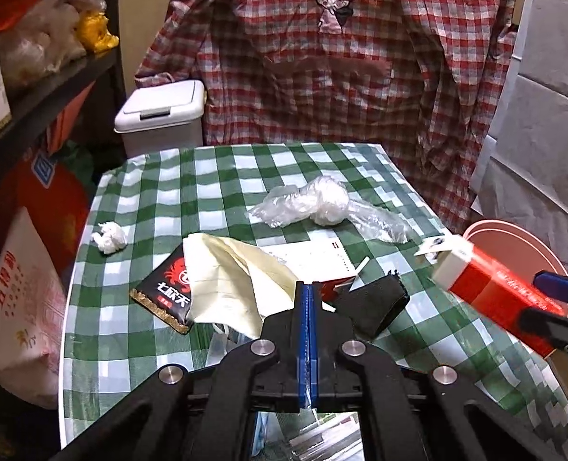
Find the depth of the table located at column 156, row 192. A rough figure will do. Tell me briefly.

Roughly 0.37 meters.

Please identify which of point column 136, row 210 and point column 421, row 158 is nearest the camera. Tell me briefly.

Point column 136, row 210, by the look of it.

Give me the depth of point column 542, row 336. A rough figure will do. Tell me briefly.

About 0.11 meters.

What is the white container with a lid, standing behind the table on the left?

A lidded bin

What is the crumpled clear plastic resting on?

The crumpled clear plastic is on the table with the checked cloth.

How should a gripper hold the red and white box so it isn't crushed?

Gently, by its opposite sides

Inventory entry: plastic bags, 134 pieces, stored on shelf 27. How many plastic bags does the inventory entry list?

The entry lists 134 pieces.

